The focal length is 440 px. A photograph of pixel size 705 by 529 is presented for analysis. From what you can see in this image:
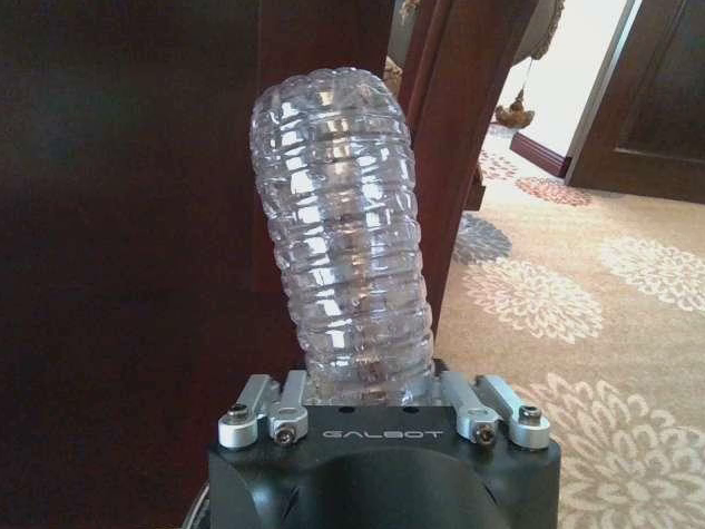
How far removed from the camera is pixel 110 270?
72.2cm

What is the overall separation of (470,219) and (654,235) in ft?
2.15

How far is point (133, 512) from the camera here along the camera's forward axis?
17.60 inches

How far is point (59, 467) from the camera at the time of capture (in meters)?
0.48

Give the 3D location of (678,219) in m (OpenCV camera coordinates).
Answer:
(1.223, -0.167, 1.636)

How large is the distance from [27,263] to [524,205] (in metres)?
1.45

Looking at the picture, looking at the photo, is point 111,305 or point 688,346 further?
point 688,346

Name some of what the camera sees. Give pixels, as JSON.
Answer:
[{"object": "clear ribbed plastic bottle", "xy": [343, 244]}]

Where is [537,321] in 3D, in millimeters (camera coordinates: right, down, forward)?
(404, 124, 954)

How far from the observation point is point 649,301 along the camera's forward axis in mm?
1091

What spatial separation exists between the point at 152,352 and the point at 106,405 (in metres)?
0.10

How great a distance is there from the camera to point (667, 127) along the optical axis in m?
1.69

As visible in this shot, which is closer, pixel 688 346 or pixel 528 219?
pixel 688 346

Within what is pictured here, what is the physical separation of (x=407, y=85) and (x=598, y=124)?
1702 millimetres

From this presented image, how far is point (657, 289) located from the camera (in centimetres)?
115.5

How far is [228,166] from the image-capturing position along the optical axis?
26.64 inches

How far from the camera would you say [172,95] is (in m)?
0.61

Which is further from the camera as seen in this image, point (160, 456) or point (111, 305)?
point (111, 305)
